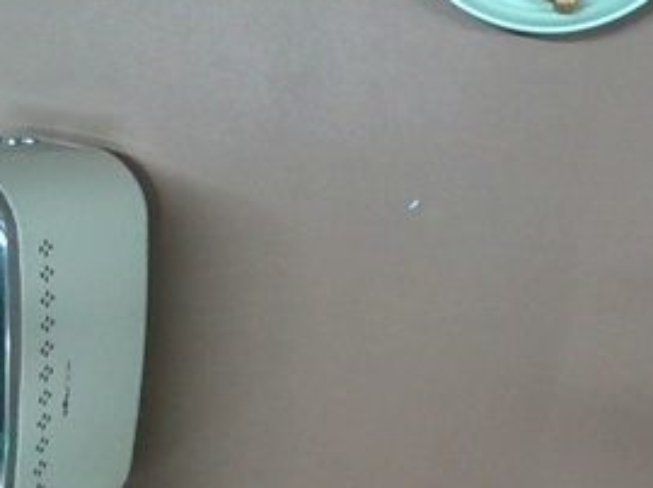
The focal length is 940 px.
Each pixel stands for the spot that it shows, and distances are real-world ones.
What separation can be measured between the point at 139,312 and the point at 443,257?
0.646 ft

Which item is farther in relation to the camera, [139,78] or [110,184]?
[139,78]

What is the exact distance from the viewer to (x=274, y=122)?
2.004 feet

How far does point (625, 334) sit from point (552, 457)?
0.094 m

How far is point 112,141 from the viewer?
636mm

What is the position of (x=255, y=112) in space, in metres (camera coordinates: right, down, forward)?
(-0.043, -0.083, 0.613)

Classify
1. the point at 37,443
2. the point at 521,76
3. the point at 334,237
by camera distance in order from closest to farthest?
the point at 37,443
the point at 521,76
the point at 334,237

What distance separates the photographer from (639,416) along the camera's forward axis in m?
0.578

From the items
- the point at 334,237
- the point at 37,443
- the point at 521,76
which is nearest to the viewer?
the point at 37,443

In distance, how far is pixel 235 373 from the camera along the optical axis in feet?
2.082

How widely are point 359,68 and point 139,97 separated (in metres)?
0.145

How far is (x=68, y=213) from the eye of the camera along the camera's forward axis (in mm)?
523

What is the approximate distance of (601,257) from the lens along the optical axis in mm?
573

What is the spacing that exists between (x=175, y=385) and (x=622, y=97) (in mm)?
347

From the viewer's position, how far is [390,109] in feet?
1.947

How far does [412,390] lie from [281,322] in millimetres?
96

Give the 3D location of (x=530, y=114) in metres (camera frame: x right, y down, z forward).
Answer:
(0.127, -0.080, 0.574)

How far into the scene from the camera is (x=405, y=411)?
61.2 cm

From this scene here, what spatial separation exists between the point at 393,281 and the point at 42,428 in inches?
8.87

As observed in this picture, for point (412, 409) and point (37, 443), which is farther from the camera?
point (412, 409)

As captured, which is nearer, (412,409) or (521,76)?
(521,76)

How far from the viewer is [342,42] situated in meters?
0.596

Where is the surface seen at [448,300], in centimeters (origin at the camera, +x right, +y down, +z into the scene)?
(7.9, 3.7, 59.7)
